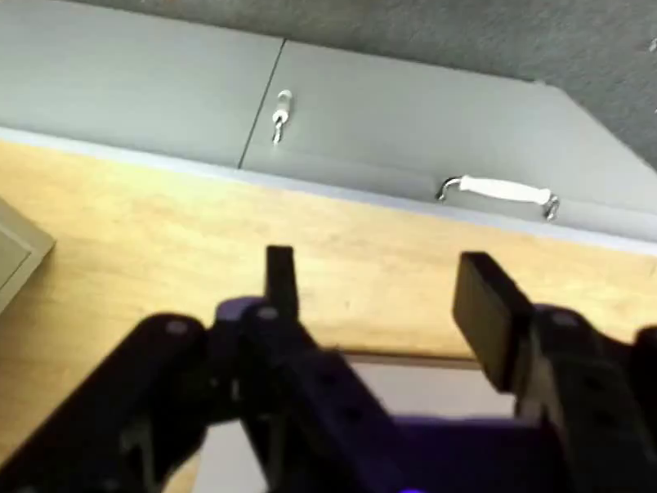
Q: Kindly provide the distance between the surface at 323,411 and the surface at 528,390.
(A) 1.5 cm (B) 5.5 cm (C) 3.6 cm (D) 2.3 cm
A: (B)
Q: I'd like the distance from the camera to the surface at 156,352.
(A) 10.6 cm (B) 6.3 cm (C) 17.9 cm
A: (A)
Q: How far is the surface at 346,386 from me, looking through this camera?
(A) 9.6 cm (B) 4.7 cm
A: (A)
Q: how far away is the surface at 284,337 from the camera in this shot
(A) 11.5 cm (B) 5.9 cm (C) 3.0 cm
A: (A)
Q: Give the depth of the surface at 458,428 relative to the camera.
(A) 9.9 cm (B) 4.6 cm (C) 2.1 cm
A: (A)
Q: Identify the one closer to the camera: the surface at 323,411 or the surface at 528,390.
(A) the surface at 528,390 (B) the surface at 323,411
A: (B)
